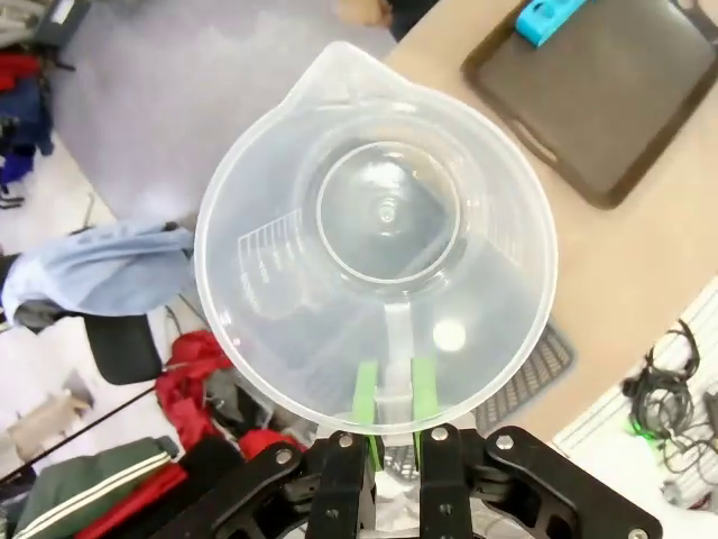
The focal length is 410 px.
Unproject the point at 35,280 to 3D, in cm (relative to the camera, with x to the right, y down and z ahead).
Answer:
(-113.2, 1.3, 108.4)

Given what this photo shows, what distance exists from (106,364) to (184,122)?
112.5cm

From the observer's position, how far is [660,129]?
45.0cm

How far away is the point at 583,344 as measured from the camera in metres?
0.55

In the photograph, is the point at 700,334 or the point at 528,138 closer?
the point at 528,138

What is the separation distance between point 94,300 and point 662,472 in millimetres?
1675

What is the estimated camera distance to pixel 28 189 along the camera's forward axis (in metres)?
2.09

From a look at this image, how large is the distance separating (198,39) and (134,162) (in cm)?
67.9

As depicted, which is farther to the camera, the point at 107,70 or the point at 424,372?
the point at 107,70

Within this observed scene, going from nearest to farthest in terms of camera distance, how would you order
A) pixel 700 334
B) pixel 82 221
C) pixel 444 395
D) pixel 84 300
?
pixel 444 395 < pixel 700 334 < pixel 84 300 < pixel 82 221

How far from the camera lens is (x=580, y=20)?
447 millimetres

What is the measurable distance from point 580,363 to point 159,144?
6.208 ft

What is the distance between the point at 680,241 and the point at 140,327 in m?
1.65

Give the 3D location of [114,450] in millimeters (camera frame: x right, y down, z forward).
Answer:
(-762, 535, 1010)

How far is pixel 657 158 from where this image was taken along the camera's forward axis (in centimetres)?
44.1

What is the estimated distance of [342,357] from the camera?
14.3 centimetres

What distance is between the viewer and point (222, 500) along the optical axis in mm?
85

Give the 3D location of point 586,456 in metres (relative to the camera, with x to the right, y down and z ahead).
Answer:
(0.459, 0.370, 0.696)

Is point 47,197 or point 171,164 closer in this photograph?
point 171,164

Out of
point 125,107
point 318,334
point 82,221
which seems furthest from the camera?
point 82,221

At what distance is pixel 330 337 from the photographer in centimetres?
15.1

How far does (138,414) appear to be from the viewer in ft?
6.71

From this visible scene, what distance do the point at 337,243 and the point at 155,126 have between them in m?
1.93
